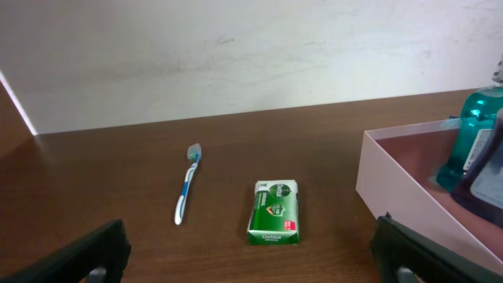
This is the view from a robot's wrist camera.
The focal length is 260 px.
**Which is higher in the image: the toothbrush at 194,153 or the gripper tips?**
The toothbrush at 194,153

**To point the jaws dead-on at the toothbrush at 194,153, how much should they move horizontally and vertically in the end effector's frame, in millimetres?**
left by 105; down by 150

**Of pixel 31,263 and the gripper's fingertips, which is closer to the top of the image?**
The gripper's fingertips

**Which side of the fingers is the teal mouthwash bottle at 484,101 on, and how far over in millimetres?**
right by 243

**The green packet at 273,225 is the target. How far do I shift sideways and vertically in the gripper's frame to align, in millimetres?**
right by 23; down by 133

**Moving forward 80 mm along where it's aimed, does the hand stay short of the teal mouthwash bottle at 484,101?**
Yep

